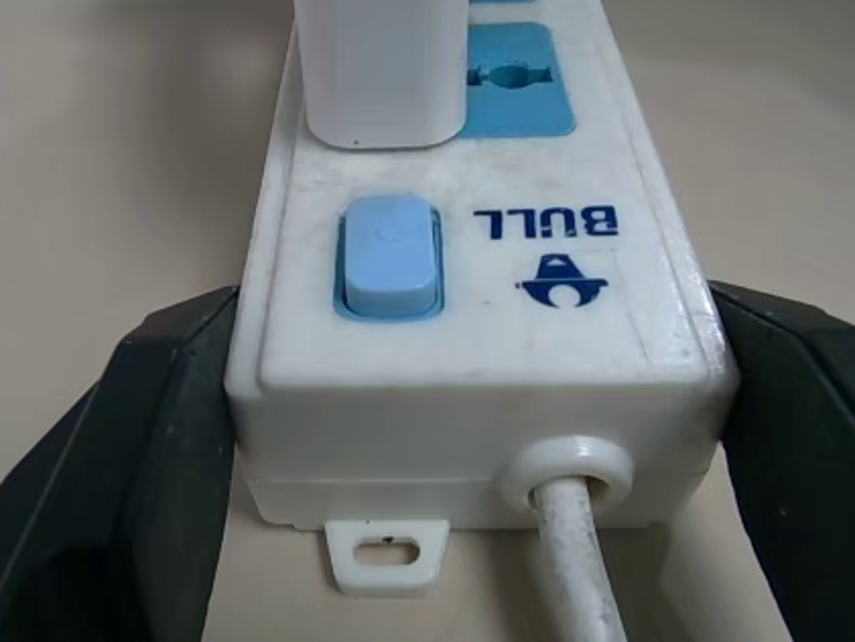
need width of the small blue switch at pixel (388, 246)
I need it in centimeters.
Just about 1.1 cm.

